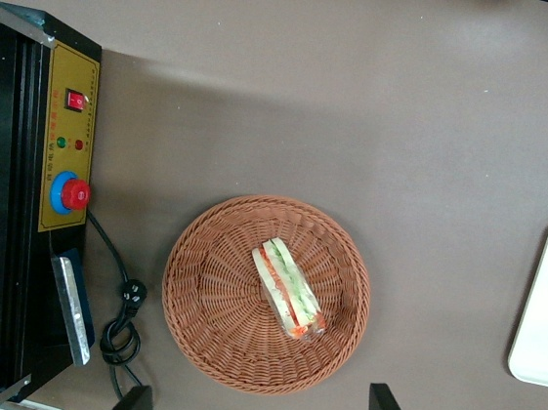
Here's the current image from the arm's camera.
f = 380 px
I'm about to grab the round reddish-brown wicker basket. How wide is it? -> 29.2 cm
hey which is further back, the round reddish-brown wicker basket or the sandwich -> The round reddish-brown wicker basket
